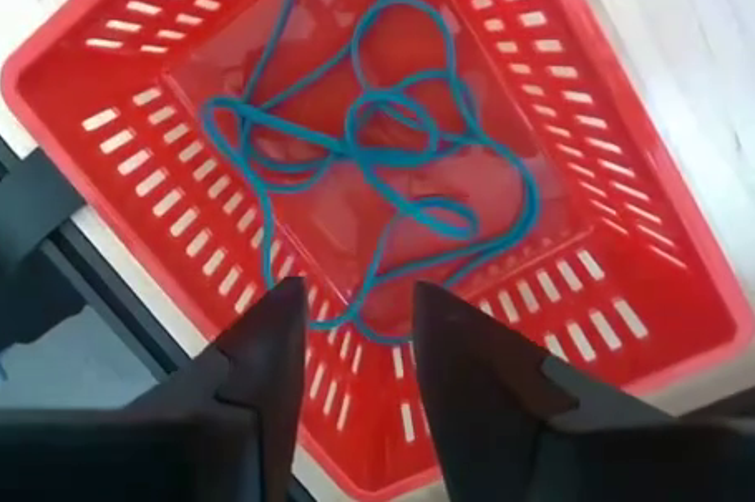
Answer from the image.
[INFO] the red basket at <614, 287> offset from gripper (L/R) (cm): right: 7.5
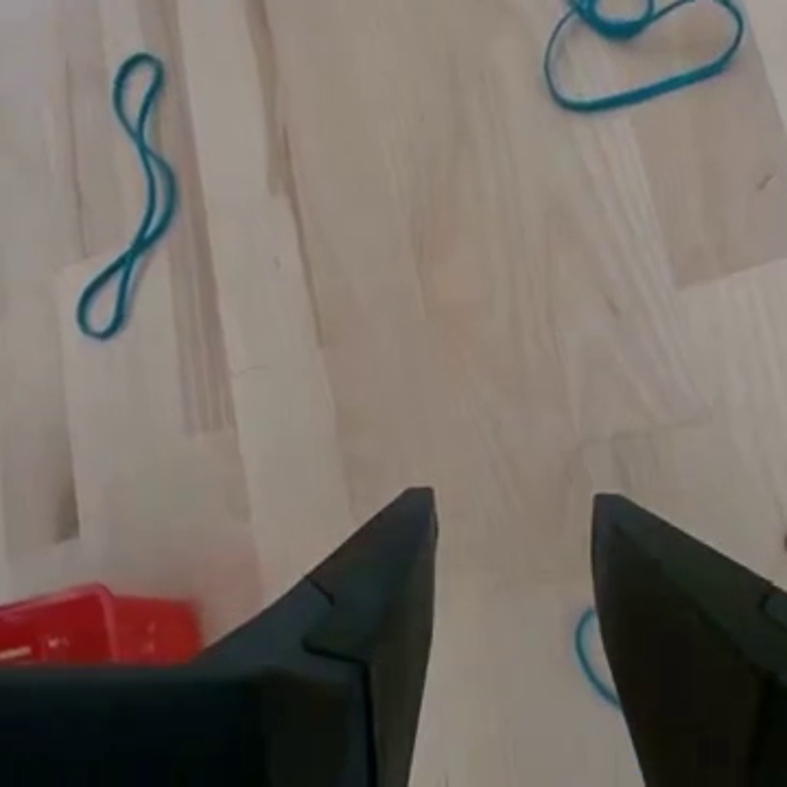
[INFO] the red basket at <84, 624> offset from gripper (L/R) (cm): left: 14.2
